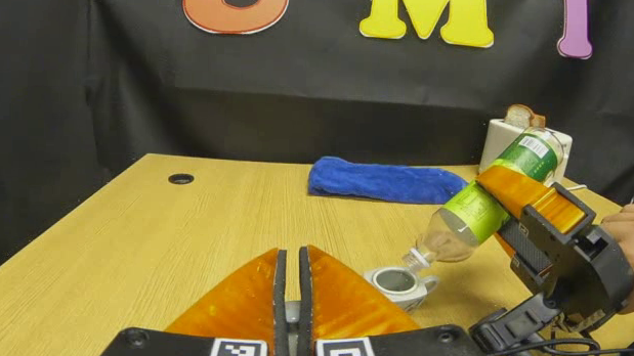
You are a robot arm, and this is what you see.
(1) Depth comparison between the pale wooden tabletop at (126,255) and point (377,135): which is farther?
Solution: Point (377,135)
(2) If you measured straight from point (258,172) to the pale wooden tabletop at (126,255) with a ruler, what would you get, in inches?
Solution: 15.6 in
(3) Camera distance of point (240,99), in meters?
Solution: 0.730 m
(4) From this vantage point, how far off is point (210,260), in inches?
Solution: 15.7 in
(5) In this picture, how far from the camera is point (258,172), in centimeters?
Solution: 72.4 cm
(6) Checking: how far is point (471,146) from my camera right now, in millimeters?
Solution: 783 mm
